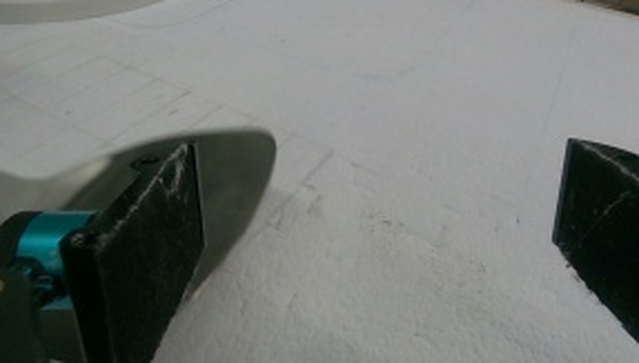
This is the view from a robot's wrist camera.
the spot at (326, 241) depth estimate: 0.16 metres
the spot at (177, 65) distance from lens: 0.24 metres
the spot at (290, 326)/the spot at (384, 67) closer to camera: The spot at (290, 326)
